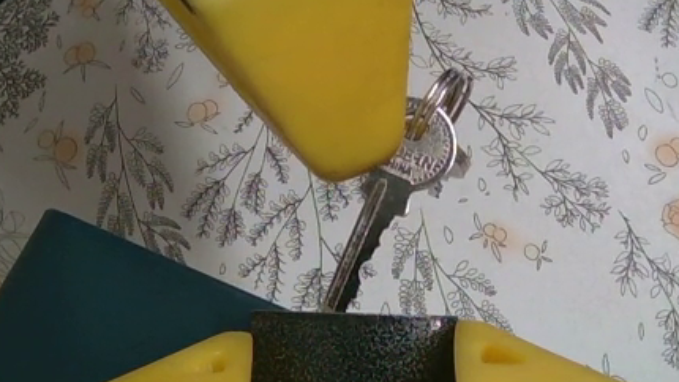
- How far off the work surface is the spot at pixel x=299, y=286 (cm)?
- 0.0 cm
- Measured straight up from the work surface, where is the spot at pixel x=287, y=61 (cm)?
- 15.4 cm
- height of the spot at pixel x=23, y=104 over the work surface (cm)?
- 0.0 cm
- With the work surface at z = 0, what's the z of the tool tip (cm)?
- 13.2 cm
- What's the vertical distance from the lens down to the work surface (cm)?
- 23.1 cm
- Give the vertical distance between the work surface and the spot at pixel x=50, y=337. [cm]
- 12.3 cm
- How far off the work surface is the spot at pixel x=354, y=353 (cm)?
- 13.9 cm
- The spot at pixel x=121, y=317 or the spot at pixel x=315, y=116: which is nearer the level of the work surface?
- the spot at pixel x=121, y=317
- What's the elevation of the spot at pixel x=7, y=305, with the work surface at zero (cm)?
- 12.3 cm
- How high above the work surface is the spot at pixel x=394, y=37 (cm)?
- 15.2 cm
